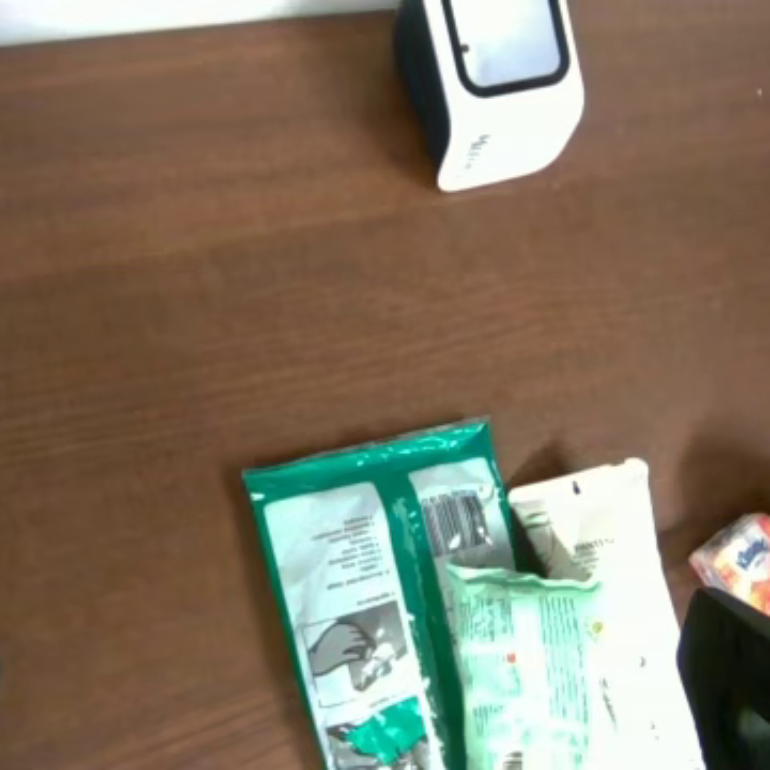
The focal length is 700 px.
what's the side-to-side gap from the fingers to the green-and-white plastic packet @ [584, 512]
Report lengths in centimeters. Return JSON. Count right as positive. Answer: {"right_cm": 13.2}
Could you estimate how far the barcode @ [456, 525] is from the fingertips of the gripper, in centimeters? Return JSON. Answer: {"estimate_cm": 28.9}
how much further forward from fingertips to the green-and-white plastic packet @ [584, 512]
Report lengths in centimeters. Return JSON. Answer: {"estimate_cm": 23.8}
